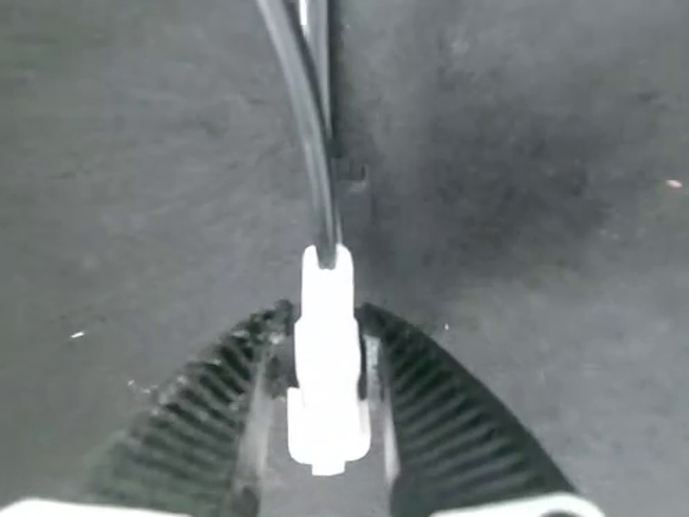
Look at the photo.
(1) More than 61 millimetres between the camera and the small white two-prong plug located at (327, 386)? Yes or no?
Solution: yes
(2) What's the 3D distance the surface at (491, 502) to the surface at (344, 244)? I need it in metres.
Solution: 0.066 metres
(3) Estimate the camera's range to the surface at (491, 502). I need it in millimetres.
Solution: 83 millimetres
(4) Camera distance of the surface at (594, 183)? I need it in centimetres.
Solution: 12.4 centimetres
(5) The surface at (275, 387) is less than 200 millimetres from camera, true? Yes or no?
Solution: yes
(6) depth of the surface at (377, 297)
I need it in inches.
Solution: 5.8 inches
